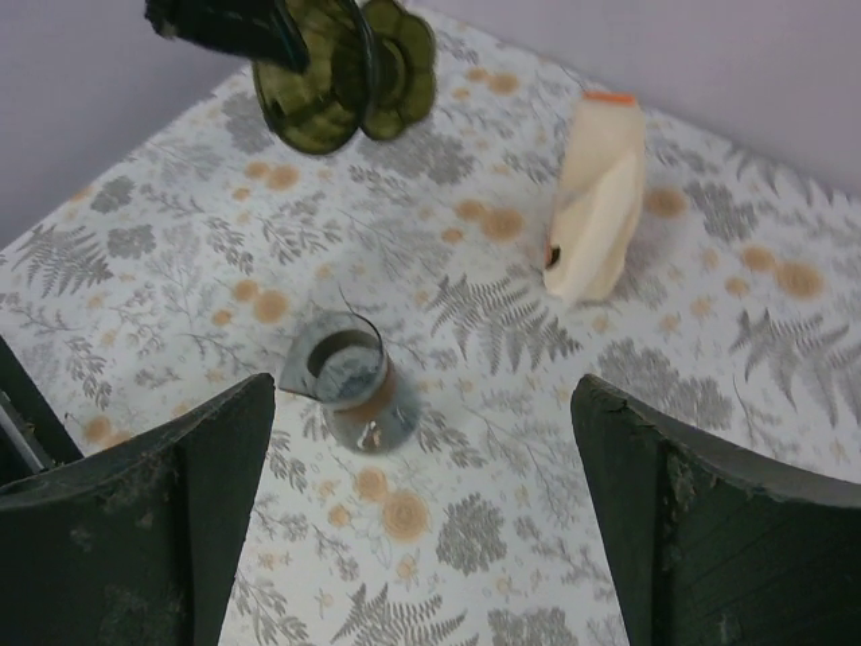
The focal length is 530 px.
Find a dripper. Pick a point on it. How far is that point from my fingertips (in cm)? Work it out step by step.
Where the fingertips would meet: at (420, 387), depth ≈ 14.9 cm
Dripper: at (315, 113), depth ≈ 36.1 cm
Forward = object depth - fingertip depth = 36.1 - 14.9 = 21.2 cm
Right of the fingertips ≈ -7.5 cm
Down from the fingertips ≈ -16.3 cm
Distance = √(forward² + right² + down²) = √(21.2² + (-7.5)² + (-16.3)²) = 27.8 cm
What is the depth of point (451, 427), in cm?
48.0
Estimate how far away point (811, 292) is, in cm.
48.8
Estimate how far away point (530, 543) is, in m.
0.43
